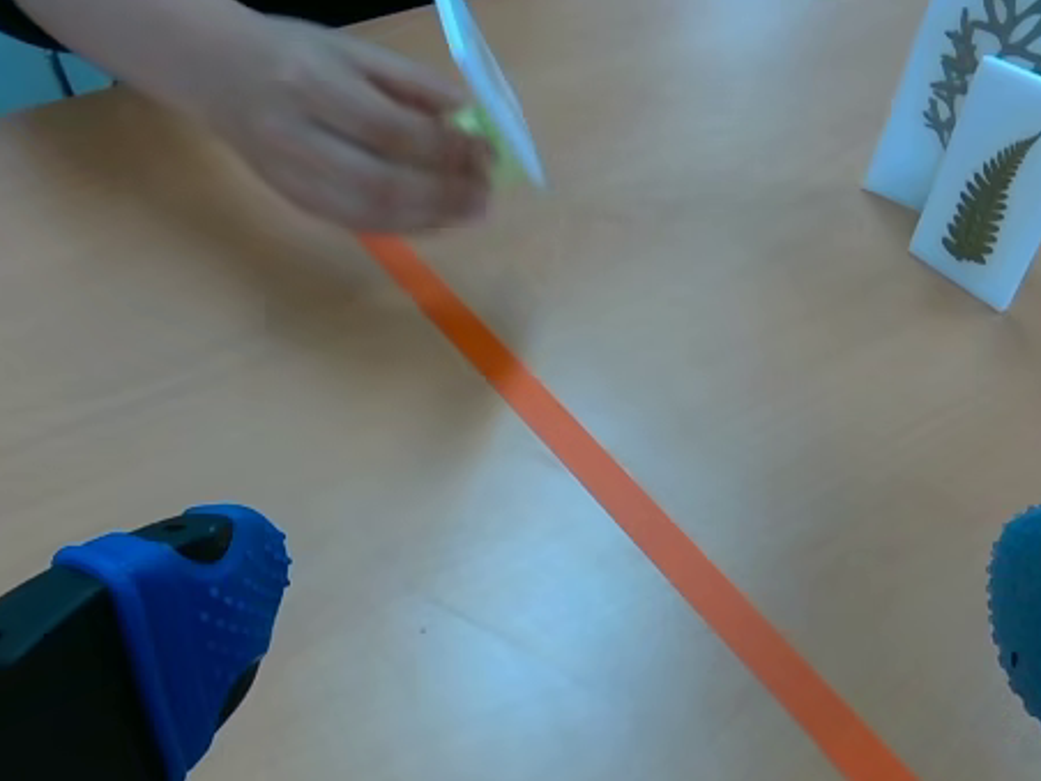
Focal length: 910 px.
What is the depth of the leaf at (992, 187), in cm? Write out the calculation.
True span ≈ 5.9 cm
Edges: (960, 261), (1010, 146)
Apparent span = √((1010 − 960)² + (261 − 146)²) = 125 px
Distance from the camera = focal length × true span ÷ apparent span = 910 × 5.9 ÷ 125 = 43.0 cm
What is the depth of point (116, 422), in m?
0.386
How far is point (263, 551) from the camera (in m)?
0.102
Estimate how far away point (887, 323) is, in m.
0.452
